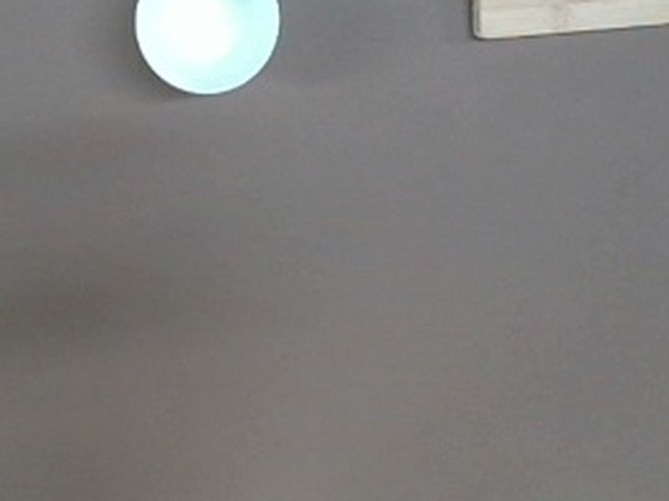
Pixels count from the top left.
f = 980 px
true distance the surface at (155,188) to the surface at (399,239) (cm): 16
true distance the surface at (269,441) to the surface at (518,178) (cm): 24
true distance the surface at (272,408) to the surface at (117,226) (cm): 16
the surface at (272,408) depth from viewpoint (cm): 66
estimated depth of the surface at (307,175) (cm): 62
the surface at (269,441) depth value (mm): 669
